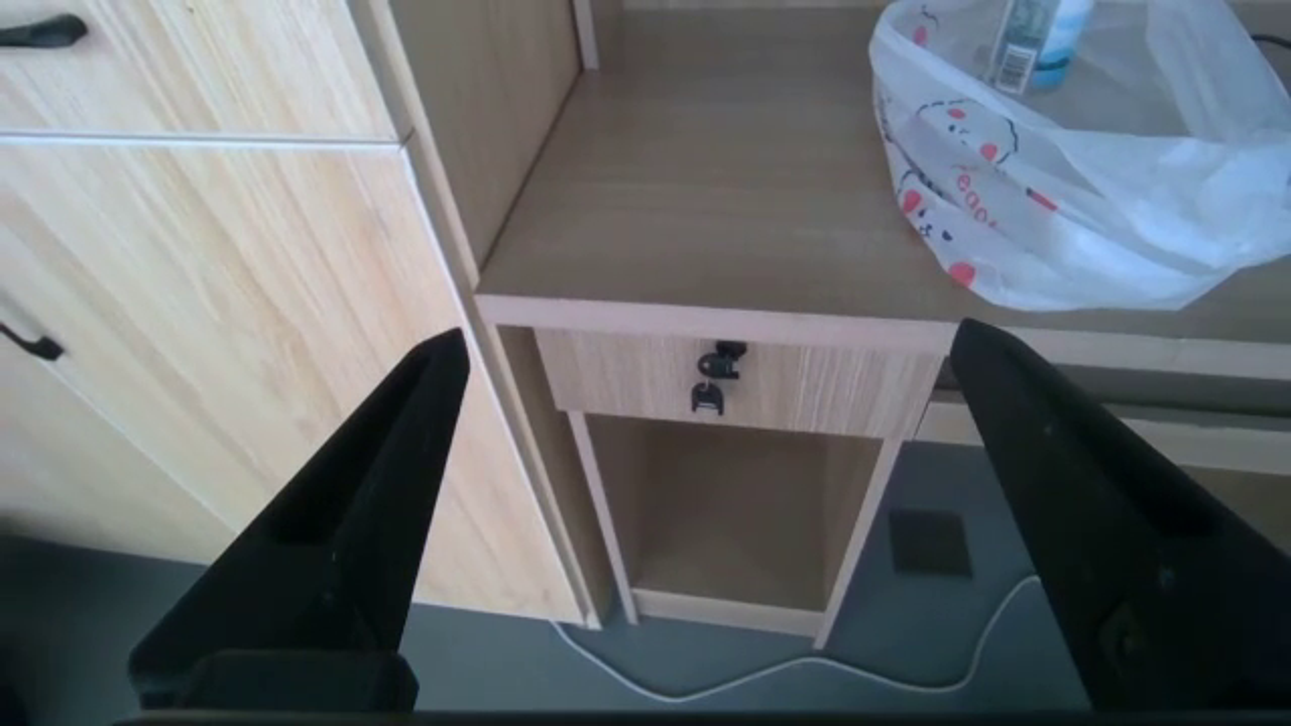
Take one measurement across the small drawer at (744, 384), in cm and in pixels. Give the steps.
Actual size ≈ 28.7 cm
Edge pixels: (547, 371), (927, 397)
Apparent size = √((927 - 547)² + (397 - 371)²) = 381 px
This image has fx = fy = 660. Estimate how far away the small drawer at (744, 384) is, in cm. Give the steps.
Depth = focal length × actual size / apparent size = 660 × 28.7 / 381 = 49.7 cm
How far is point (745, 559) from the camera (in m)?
0.911
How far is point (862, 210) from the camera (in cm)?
48.5
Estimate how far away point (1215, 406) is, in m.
0.475
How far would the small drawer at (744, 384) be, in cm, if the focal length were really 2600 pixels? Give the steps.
Depth = focal length × actual size / apparent size = 2600 × 28.7 / 381 = 195.9 cm
